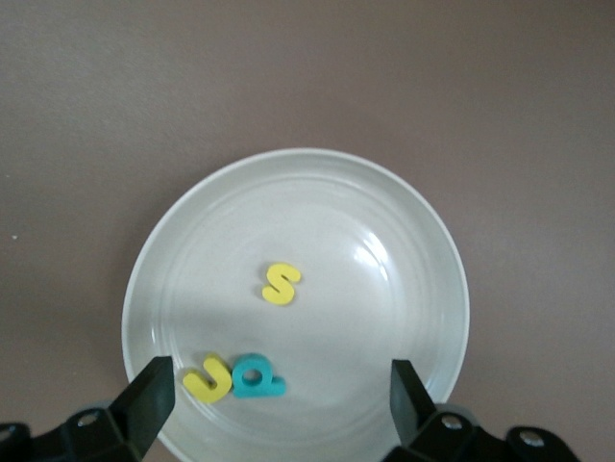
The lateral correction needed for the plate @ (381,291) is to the right.
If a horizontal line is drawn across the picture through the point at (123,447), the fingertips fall above it.
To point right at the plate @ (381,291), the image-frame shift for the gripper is up.
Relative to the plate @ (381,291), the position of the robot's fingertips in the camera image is lower.
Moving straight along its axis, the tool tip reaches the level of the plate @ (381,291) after 7.6 cm.
